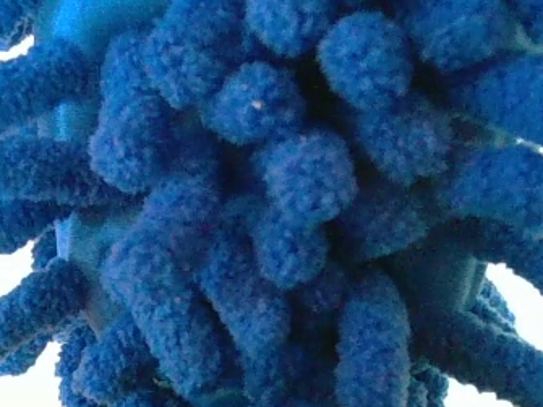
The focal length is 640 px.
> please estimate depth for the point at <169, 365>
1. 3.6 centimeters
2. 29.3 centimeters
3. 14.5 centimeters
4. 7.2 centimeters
4
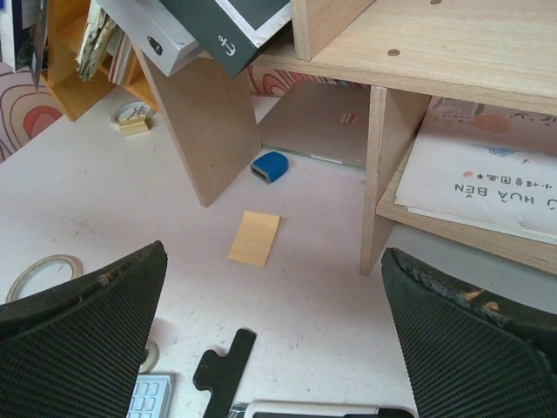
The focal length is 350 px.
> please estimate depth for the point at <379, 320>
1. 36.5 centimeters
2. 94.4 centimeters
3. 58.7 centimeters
1
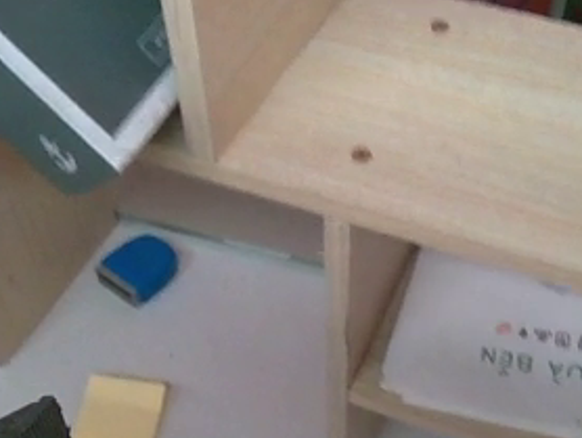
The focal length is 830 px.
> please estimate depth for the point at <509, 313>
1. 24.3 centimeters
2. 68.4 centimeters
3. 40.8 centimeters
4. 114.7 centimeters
3
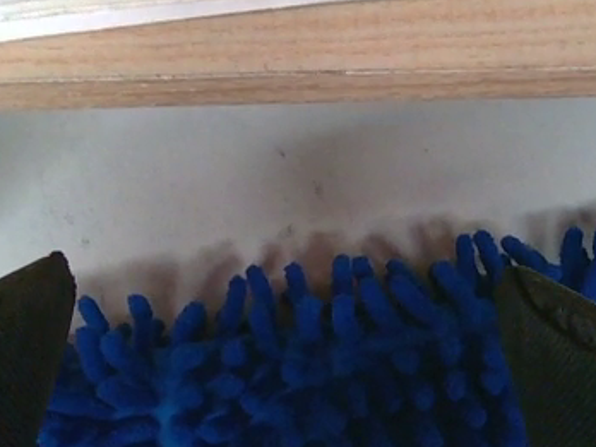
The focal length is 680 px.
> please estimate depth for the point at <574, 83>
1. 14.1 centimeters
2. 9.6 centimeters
1
